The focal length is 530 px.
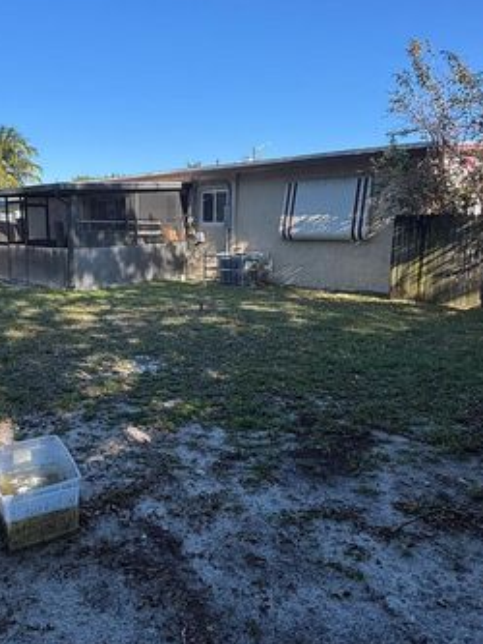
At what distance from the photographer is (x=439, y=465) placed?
3.53 meters

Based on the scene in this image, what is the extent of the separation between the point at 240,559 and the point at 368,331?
558 cm

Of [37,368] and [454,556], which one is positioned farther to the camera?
[37,368]

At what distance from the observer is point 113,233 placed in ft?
40.4

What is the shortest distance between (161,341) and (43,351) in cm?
146

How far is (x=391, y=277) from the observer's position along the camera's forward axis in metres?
11.4

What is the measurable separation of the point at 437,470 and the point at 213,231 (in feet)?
39.0

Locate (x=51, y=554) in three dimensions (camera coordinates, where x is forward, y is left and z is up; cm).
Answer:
(236, 87, -105)

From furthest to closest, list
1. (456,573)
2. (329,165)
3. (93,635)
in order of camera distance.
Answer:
(329,165) > (456,573) > (93,635)

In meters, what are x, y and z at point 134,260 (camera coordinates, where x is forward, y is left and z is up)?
(12.71, 2.66, 1.52)

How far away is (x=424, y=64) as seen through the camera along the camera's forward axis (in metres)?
10.1

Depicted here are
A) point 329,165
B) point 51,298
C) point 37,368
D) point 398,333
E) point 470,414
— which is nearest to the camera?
point 470,414

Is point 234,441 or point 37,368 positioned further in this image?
point 37,368

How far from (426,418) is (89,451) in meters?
2.56

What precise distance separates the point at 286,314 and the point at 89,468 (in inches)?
240

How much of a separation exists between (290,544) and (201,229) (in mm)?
12882

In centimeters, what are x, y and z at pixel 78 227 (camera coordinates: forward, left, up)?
(1156, 371, 214)

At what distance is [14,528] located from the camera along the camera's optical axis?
2317 mm

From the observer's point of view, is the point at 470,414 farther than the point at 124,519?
Yes

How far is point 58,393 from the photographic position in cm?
455

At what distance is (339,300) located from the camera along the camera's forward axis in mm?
10736

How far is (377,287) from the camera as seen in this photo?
464 inches

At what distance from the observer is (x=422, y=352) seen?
6534 millimetres
